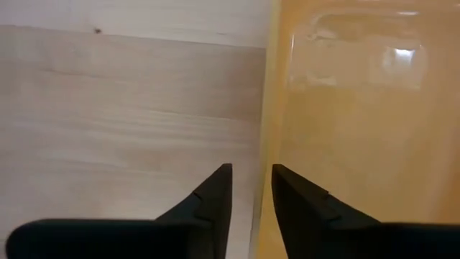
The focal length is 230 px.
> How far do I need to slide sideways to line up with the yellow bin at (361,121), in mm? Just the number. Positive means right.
+72
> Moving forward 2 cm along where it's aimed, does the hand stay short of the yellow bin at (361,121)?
Yes.
